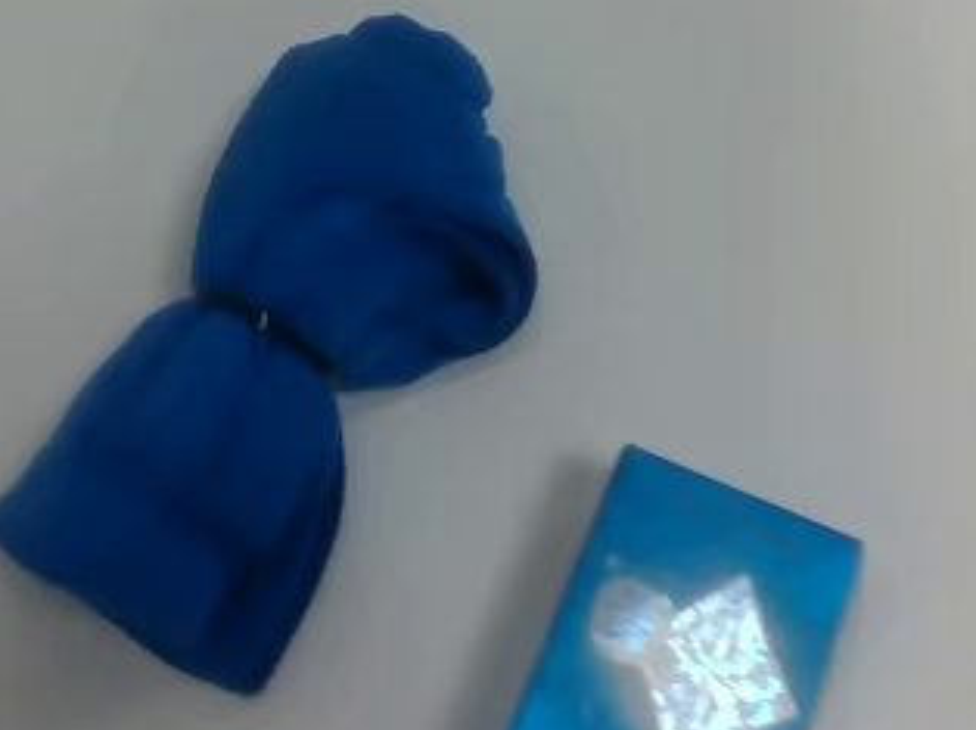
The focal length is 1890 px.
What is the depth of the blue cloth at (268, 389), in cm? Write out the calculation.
Physical span ≈ 16.3 cm
Opposite edges: (116, 620), (481, 67)
Apparent span = √((481 − 116)² + (620 − 67)²) = 663 px
Distance = focal length × physical span ÷ apparent span = 1890 × 16.3 ÷ 663 = 46.5 cm
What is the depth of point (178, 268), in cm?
51.4
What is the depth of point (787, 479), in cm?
46.8
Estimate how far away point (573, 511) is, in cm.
46.9
